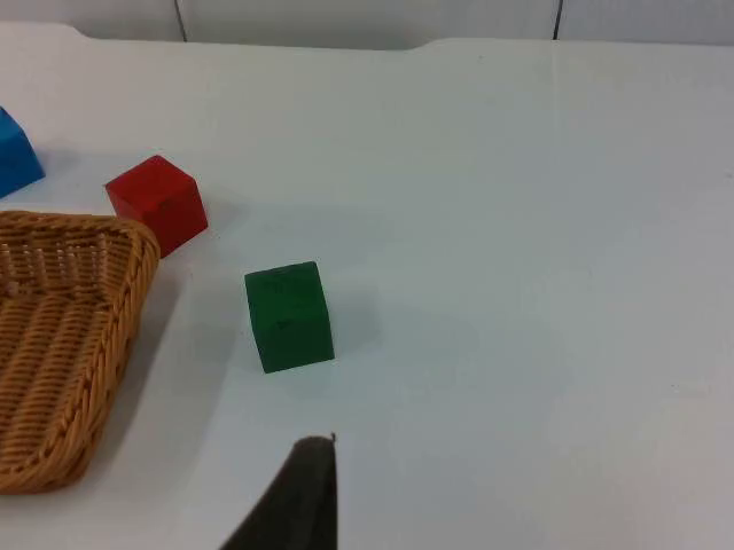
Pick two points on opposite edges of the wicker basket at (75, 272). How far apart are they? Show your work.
Actual size ≈ 17.4 cm
Opposite edges: (79, 215), (79, 477)
Size in pixels = 477 − 215 = 262 px
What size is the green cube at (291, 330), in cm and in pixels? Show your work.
Actual size ≈ 6.6 cm
Opposite edges: (279, 267), (299, 365)
Size in pixels = √((299 − 279)² + (365 − 267)²) = 100 px
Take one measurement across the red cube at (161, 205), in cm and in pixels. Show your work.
Actual size ≈ 6.6 cm
Opposite edges: (135, 167), (186, 241)
Size in pixels = √((186 − 135)² + (241 − 167)²) = 90 px
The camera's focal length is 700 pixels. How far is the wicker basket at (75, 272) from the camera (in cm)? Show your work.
Distance = focal length × actual size / size in pixels = 700 × 17.4 / 262 = 46.5 cm
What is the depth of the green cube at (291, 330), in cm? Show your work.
Distance = focal length × actual size / size in pixels = 700 × 6.6 / 100 = 46.2 cm
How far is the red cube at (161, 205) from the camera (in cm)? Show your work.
Distance = focal length × actual size / size in pixels = 700 × 6.6 / 90 = 51.3 cm
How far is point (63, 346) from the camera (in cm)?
47.3
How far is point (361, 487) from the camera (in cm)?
41.1
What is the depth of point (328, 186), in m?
0.588
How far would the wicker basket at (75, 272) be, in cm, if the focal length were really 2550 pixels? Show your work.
Distance = focal length × actual size / size in pixels = 2550 × 17.4 / 262 = 169.4 cm
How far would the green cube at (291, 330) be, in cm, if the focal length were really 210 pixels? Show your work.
Distance = focal length × actual size / size in pixels = 210 × 6.6 / 100 = 13.9 cm
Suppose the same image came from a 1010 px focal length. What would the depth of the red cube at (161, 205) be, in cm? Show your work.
Distance = focal length × actual size / size in pixels = 1010 × 6.6 / 90 = 74.1 cm
